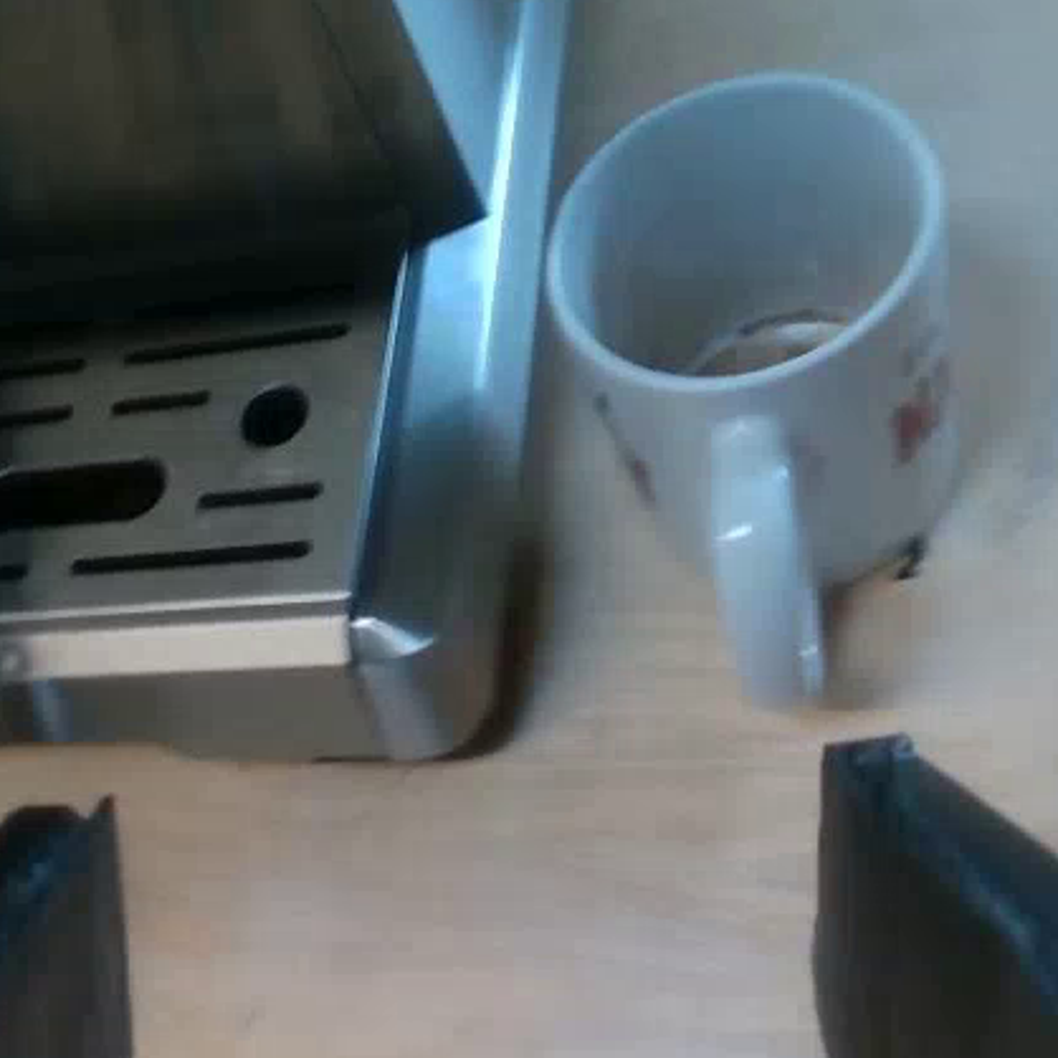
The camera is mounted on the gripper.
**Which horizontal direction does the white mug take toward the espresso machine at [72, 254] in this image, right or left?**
Left.

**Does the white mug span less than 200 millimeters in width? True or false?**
True.

